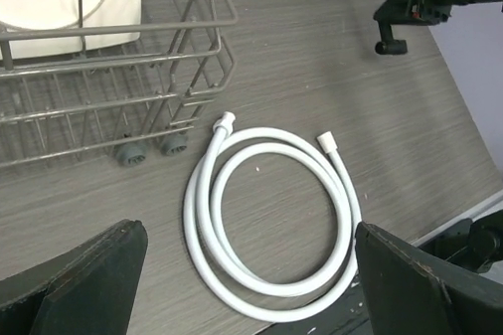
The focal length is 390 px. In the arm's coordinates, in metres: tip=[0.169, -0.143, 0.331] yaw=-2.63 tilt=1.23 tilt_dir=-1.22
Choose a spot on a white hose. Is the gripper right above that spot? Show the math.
White hose: pixel (201, 211)
Spot straight below the gripper: (129, 278)
Error right in the picture ≈ 0.071 m
Error up in the picture ≈ 0.077 m
Picture right, in the arm's axes = (cos(yaw), sin(yaw)) = (cos(-2.63), sin(-2.63)) = (-0.872, -0.490)
Picture up, in the arm's axes = (-sin(yaw), cos(yaw)) = (0.490, -0.872)
Move = error right × picture right + error up × picture up = 0.071 × (-0.872, -0.490) + 0.077 × (0.490, -0.872) = (-0.024, -0.102) m
Target = tip + move = (0.169, -0.143) + (-0.024, -0.102) = (0.145, -0.245) m
Length of the move = √((-0.024)² + (-0.102)²) = 0.105 m
Lined up (within 0.02 m)? 0.105 ≥ 0.02, so no
